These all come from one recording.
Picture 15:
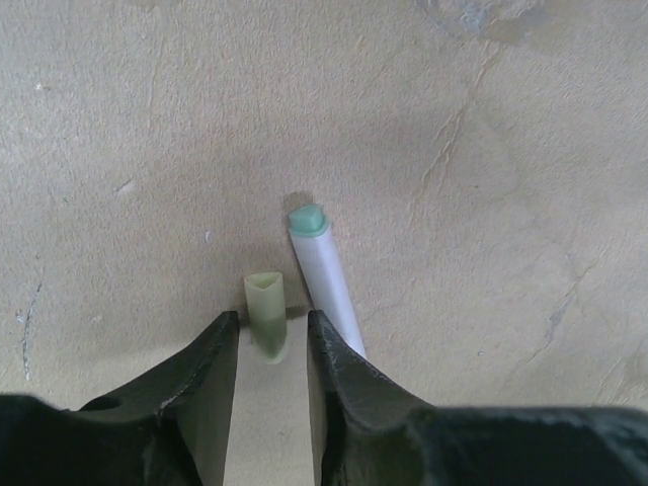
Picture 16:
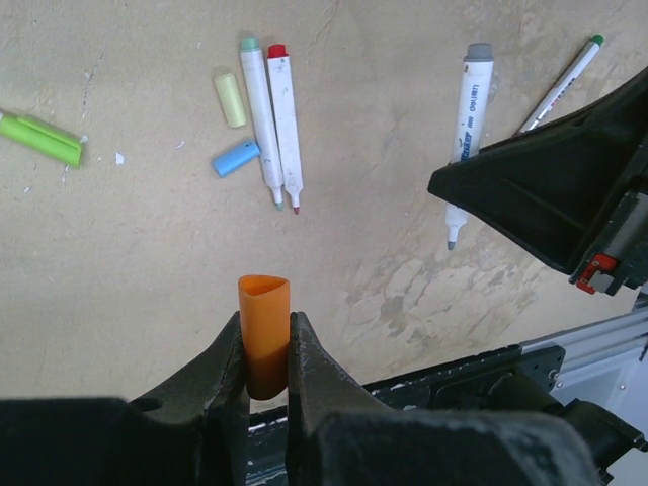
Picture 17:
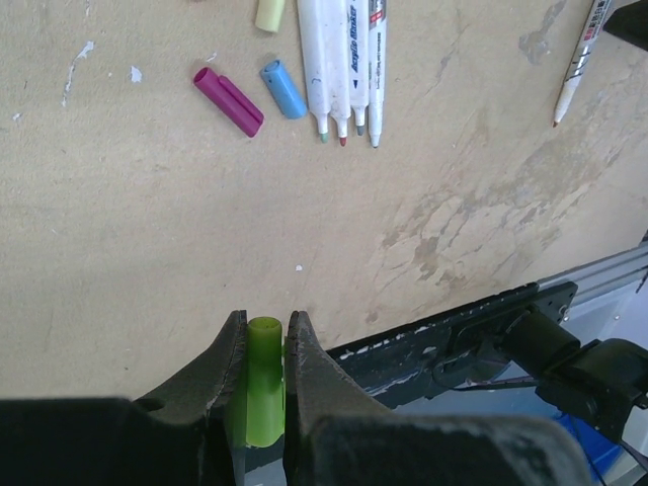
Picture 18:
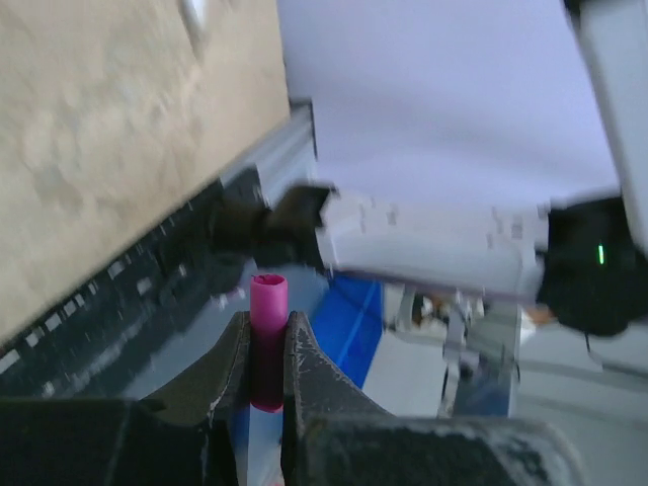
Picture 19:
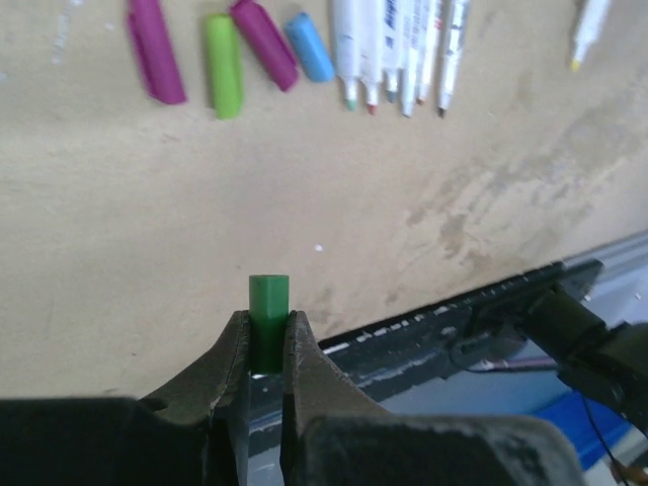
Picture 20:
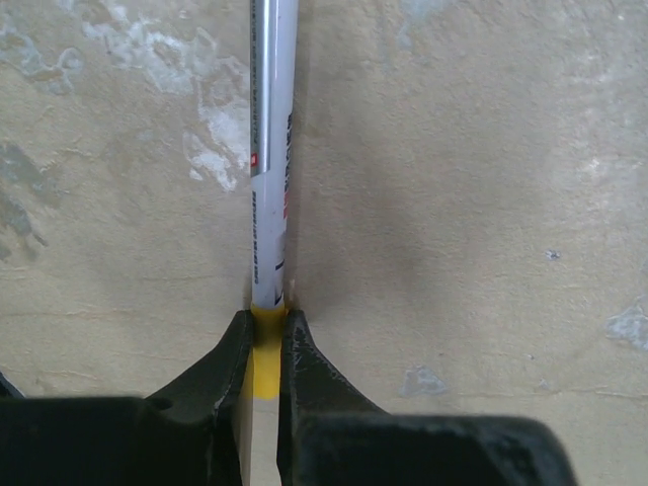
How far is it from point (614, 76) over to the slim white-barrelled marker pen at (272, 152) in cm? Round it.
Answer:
8 centimetres
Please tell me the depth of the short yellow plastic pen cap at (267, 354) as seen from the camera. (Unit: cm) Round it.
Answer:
15 centimetres
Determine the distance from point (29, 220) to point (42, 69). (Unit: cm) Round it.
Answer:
5 centimetres
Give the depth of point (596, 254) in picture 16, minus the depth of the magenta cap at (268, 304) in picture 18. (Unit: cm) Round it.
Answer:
6 centimetres
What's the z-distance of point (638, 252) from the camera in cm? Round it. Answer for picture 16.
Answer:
17 centimetres
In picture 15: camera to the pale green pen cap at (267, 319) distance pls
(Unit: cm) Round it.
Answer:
15 centimetres
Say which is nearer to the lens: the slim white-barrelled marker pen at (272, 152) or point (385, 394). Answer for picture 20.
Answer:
The slim white-barrelled marker pen at (272, 152)
